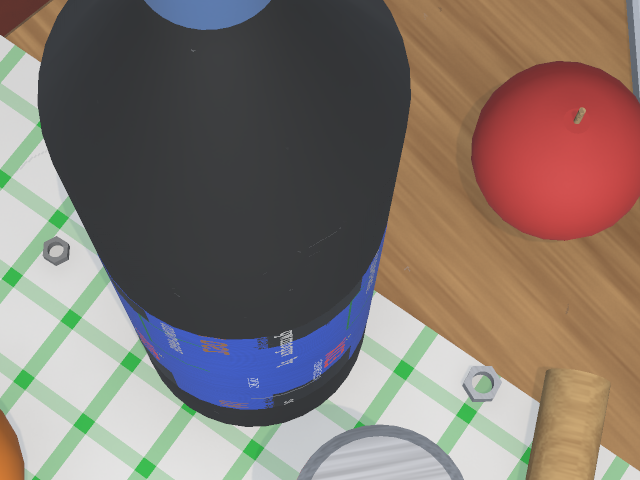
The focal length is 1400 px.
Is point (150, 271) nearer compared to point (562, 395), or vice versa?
point (150, 271)

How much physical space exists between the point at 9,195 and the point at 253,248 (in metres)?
0.275

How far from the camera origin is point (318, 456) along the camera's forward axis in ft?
1.332

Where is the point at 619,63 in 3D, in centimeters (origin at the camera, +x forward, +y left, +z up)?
(58.8, -12.6, 7.4)

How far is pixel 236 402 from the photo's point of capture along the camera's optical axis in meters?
0.489

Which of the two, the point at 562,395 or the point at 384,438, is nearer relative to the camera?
the point at 384,438

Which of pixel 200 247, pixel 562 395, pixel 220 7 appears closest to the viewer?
pixel 220 7

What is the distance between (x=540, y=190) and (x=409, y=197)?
0.071 metres

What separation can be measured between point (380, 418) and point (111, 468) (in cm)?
10.5

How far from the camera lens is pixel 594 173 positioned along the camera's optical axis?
511 mm

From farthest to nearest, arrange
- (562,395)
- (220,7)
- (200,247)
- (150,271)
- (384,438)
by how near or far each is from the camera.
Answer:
(562,395) > (384,438) > (150,271) > (200,247) > (220,7)

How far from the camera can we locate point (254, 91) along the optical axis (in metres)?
0.283

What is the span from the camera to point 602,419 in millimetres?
524

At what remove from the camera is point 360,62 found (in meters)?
0.306

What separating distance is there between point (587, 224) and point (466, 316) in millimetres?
64

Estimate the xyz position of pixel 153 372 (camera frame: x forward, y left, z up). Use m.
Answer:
(0.546, 0.065, -0.052)

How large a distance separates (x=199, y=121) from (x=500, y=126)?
25.3 centimetres

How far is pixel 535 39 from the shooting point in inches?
23.27

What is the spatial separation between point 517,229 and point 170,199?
0.872 ft

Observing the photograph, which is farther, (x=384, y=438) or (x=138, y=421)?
(x=138, y=421)

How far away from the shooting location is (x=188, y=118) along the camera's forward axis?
287 mm

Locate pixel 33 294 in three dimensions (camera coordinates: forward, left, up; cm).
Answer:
(55.4, 11.3, -2.2)

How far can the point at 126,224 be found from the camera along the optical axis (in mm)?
315
